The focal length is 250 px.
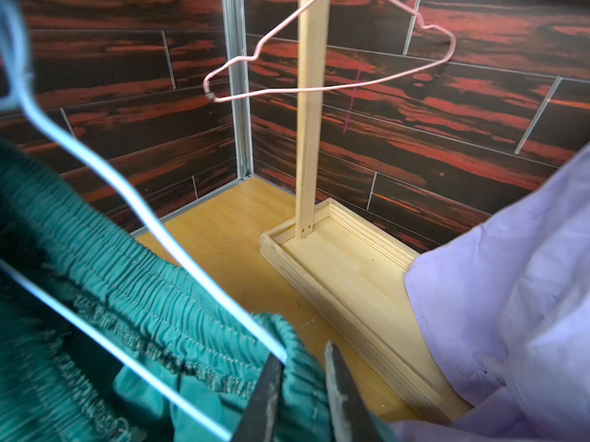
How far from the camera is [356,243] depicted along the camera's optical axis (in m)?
0.613

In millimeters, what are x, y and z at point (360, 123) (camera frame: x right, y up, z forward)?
(152, 211, 569)

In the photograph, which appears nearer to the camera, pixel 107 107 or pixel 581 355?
pixel 581 355

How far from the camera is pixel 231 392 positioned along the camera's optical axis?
0.474 feet

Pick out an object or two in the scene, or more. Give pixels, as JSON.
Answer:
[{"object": "hanger", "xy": [153, 226]}]

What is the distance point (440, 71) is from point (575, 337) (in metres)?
0.415

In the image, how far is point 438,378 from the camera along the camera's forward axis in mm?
394

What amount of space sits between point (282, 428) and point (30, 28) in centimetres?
64.5

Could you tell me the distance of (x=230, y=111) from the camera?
77.3cm

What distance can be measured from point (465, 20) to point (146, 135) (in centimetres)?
67.9

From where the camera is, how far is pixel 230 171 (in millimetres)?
877

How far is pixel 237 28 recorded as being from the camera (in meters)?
0.657

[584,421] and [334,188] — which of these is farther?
[334,188]

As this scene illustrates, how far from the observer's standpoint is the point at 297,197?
0.548 metres

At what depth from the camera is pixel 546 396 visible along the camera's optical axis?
0.727ft

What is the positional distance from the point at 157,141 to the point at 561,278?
772 millimetres

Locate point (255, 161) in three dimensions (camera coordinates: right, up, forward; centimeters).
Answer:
(-13.6, 19.6, 87.3)

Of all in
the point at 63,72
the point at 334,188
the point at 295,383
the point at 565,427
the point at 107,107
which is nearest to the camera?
the point at 295,383
